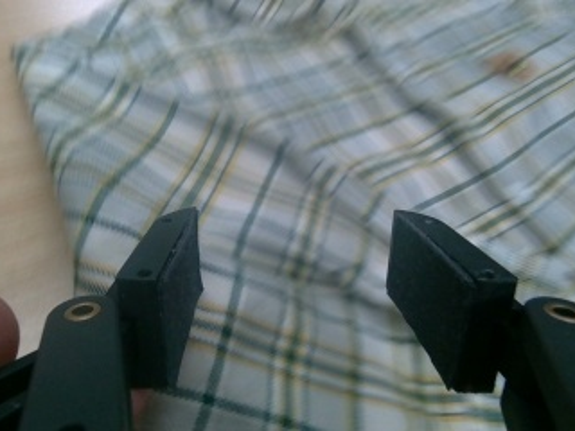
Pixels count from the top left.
> From this vantage point, how far off is the point at [477, 309], in inches? Answer in JSON.
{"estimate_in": 2.9}
> Estimate how far from the lens the point at [223, 157] is. (in inches) Answer in JSON.
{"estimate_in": 6.2}
> In this image, which is closer: the point at [340, 255] or the point at [333, 412]? Answer in JSON.
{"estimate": "point at [333, 412]"}
> What's the range from the camera to the point at [419, 160], in inches? Answer in JSON.
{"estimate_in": 7.0}
> does the point at [304, 408] sit closer to the lens than the point at [426, 316] does
Answer in JSON.
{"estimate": false}
